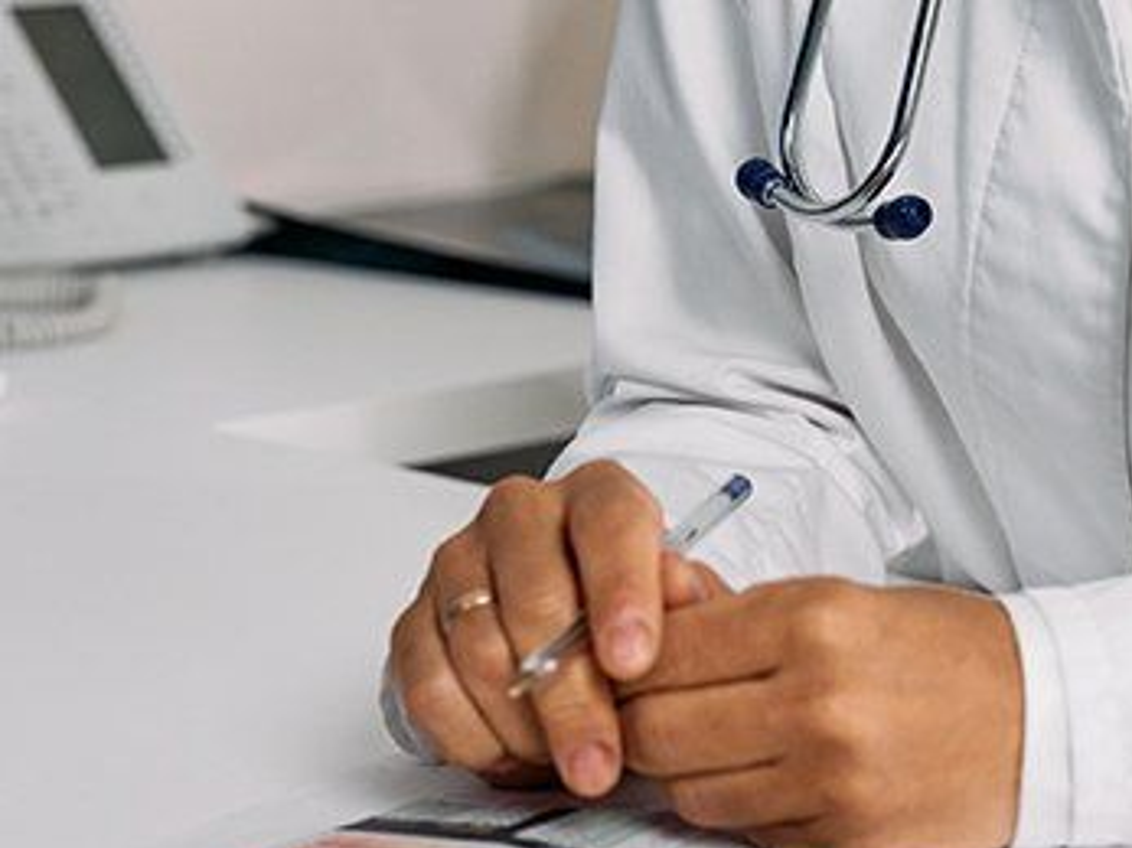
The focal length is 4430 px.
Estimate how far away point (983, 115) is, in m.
1.760
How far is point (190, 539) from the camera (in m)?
1.937
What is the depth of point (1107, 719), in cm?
147.0
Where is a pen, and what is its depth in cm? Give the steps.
Position in the image: (673, 543)
Endpoints: (510, 693), (748, 481)
Size in pixels = sqrt((748 - 510)**2 + (693 - 481)**2) = 319 px
Real size ~ 11.6 cm
Depth = focal length * real size / size in pixels = 4430 * 11.6 / 319 = 161.1 cm
